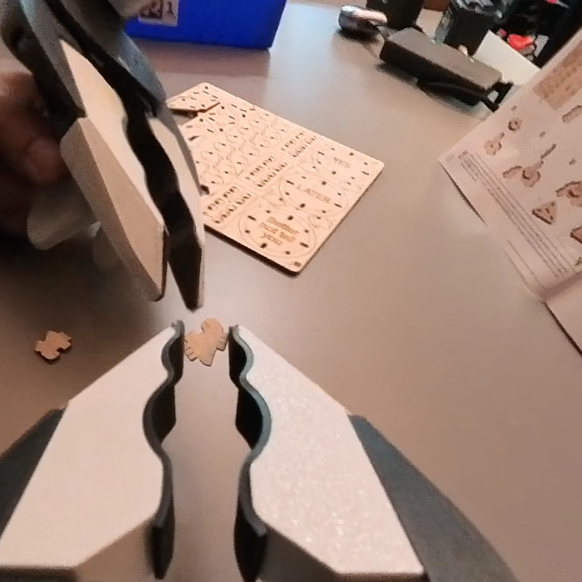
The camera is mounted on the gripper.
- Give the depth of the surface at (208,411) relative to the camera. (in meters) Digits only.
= 0.192
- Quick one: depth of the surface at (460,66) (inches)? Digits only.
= 23.0
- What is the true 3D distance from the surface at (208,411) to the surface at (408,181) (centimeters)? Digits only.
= 29.4
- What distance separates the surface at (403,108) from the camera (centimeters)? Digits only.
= 52.8
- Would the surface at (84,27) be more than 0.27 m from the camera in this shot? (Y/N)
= N
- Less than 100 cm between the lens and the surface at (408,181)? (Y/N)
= Y
